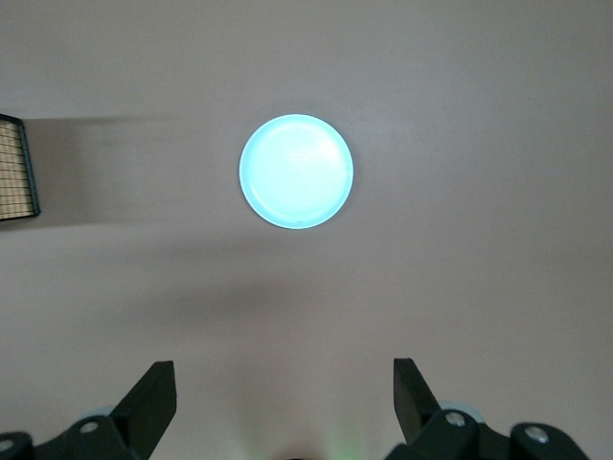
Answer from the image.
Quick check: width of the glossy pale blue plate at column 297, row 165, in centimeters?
Around 18.8 cm, I'd say.
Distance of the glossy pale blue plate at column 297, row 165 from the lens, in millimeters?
The depth is 620 mm.
